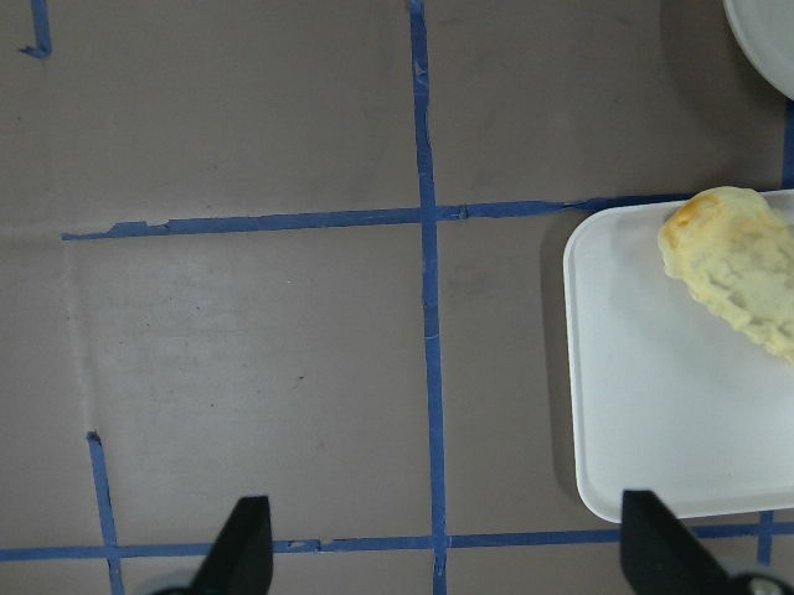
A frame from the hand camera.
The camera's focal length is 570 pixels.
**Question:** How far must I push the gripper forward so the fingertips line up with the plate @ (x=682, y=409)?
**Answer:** 23.7 centimeters

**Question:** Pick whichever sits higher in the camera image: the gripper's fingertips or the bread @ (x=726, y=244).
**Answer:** The bread @ (x=726, y=244)

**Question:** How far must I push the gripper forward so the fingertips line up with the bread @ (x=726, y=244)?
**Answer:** 18.4 centimeters

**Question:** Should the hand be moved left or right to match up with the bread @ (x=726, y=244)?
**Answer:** Right

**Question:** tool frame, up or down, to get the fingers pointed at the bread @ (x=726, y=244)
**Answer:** Up

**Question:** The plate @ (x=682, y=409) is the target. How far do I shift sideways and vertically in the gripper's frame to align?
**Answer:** Right 18.5 centimeters, down 4.2 centimeters

